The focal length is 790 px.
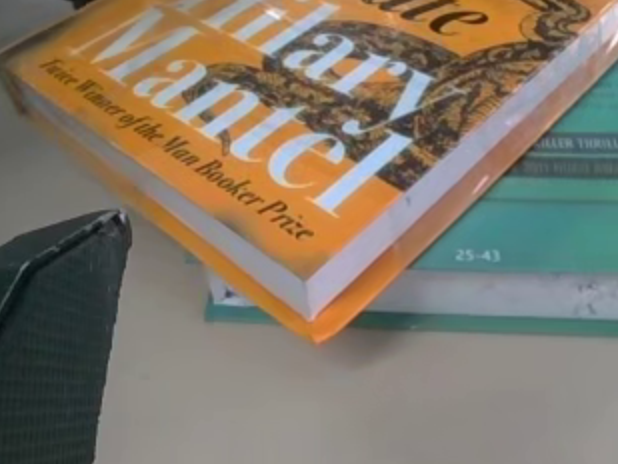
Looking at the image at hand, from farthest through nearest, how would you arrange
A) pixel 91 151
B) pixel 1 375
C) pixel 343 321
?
pixel 91 151 > pixel 343 321 > pixel 1 375

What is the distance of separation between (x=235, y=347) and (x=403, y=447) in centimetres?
6.1

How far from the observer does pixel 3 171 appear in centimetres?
31.8

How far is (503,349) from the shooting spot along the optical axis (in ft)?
0.77

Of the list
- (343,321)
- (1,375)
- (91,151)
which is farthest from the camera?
(91,151)

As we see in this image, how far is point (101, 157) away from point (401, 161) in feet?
0.33

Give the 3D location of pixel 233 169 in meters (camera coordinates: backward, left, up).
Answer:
(-0.221, 0.021, 0.018)

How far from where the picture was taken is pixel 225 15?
0.905ft

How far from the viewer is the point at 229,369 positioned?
0.24 m

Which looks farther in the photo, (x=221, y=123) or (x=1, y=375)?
(x=221, y=123)

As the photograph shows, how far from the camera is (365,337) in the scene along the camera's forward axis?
245mm

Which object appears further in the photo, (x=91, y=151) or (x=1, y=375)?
(x=91, y=151)

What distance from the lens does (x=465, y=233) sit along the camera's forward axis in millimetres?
231

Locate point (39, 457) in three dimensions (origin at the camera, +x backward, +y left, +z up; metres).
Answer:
(-0.074, 0.025, -0.020)

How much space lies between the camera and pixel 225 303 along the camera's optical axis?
25.9cm

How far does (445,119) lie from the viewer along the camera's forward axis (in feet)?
0.74

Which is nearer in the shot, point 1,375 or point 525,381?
point 1,375

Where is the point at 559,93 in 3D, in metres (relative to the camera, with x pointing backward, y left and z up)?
(-0.248, -0.081, 0.045)

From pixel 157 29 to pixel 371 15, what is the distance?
7.6cm

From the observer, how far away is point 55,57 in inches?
10.65

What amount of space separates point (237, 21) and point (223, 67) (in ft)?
0.09

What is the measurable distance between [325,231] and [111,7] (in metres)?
0.14

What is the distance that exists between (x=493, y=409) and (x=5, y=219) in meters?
0.19
